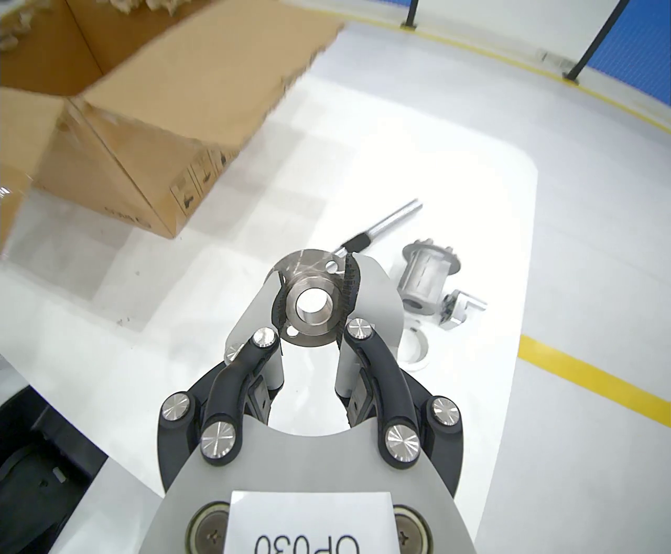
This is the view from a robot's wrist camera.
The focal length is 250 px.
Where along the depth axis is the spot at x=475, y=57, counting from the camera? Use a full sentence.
From the viewpoint of this photo, the spot at x=475, y=57 is 1.905 m away.
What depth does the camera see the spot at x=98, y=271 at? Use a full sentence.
The range from the camera to the spot at x=98, y=271 is 0.268 m.
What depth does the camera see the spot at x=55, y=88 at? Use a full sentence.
The camera sees the spot at x=55, y=88 at a depth of 0.338 m.
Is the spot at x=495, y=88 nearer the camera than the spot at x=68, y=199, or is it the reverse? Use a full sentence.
Of the spot at x=68, y=199 and the spot at x=495, y=88, the one nearer the lens is the spot at x=68, y=199.
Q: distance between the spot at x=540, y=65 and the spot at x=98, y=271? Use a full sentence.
The actual distance between the spot at x=540, y=65 and the spot at x=98, y=271 is close to 3.268 m.
